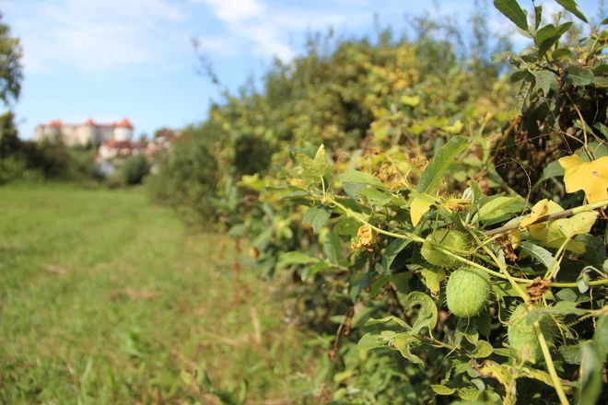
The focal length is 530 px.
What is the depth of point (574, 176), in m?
0.418
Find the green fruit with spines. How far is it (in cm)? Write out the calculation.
Location: (528, 333)
Edges: (524, 303), (533, 362)
Span in pixels = sqrt((533 - 524)**2 + (362 - 303)**2) = 60 px
Real span ~ 4.5 cm
Depth = focal length * real span / span in pixels = 530 * 4.5 / 60 = 39.8 cm
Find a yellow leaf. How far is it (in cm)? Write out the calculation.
Location: (556, 230)
Edges: (537, 204), (584, 250)
Span in pixels = sqrt((584 - 537)**2 + (250 - 204)**2) = 66 px
Real span ~ 5.2 cm
Depth = focal length * real span / span in pixels = 530 * 5.2 / 66 = 41.8 cm
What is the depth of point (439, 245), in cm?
42.0
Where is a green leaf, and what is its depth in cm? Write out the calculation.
Location: (441, 163)
Edges: (419, 191), (462, 136)
Span in pixels = sqrt((462 - 419)**2 + (191 - 136)**2) = 70 px
Real span ~ 5.6 cm
Depth = focal length * real span / span in pixels = 530 * 5.6 / 70 = 42.4 cm
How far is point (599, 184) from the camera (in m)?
0.411
